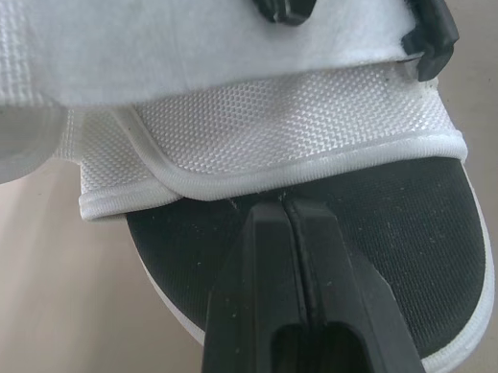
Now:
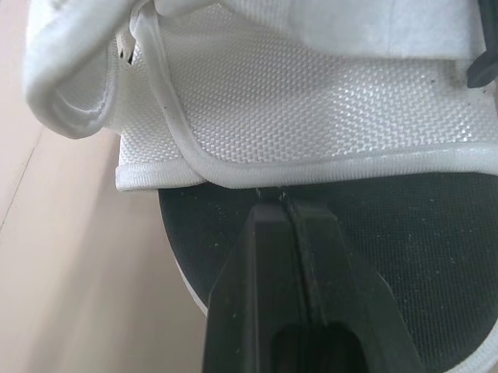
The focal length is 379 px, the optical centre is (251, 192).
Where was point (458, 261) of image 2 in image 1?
moved
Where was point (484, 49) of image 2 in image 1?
moved
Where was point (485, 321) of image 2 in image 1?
moved
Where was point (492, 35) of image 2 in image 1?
moved
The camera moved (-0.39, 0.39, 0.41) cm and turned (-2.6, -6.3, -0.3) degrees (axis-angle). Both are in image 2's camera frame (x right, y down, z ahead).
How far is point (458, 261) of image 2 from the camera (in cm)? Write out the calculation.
In image 1: it moved, so can't triangulate
Depth: about 8.8 cm
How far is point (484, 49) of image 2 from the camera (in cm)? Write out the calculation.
In image 1: it moved, so can't triangulate
Depth: about 8.2 cm
